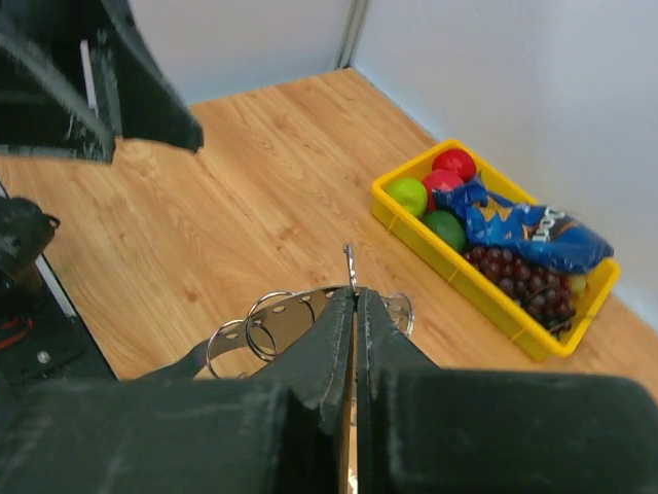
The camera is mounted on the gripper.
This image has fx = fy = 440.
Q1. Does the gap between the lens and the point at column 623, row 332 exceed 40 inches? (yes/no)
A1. no

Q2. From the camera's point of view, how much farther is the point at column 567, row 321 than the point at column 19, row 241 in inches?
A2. 7.6 inches

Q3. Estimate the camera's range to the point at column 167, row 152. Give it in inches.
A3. 27.8 inches

